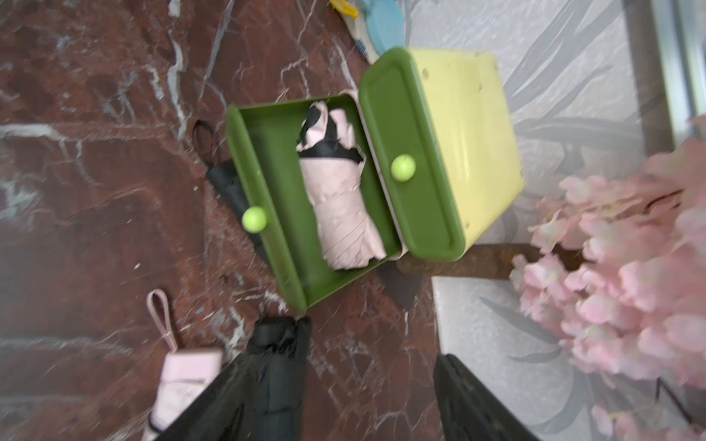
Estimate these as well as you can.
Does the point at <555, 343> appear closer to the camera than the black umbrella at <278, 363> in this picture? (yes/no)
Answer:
no
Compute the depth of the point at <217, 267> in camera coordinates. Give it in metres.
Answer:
0.306
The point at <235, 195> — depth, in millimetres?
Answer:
285
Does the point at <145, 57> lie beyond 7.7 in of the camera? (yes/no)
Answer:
yes
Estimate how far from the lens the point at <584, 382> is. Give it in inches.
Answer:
16.6
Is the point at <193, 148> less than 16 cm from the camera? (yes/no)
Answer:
no
